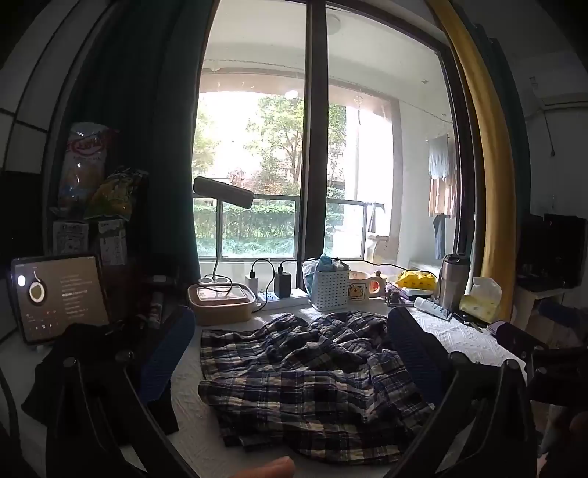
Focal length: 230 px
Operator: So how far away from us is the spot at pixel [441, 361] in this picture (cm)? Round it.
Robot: 6 cm
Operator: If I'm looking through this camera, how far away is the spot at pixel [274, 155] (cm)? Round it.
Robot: 73 cm
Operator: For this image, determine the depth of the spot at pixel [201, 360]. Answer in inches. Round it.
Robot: 14 in
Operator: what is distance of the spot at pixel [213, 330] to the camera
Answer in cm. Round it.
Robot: 43 cm
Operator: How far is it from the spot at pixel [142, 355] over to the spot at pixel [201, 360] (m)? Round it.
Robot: 0.34 m
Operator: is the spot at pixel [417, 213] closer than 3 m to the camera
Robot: yes
